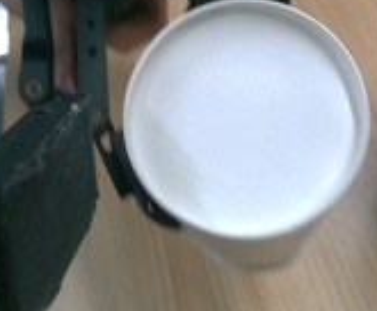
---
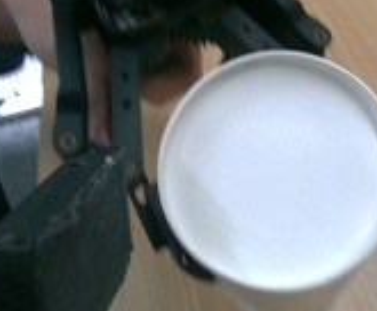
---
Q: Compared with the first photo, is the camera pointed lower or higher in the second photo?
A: higher
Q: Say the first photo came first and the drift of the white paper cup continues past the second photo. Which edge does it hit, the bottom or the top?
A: the bottom
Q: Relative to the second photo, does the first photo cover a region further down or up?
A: down
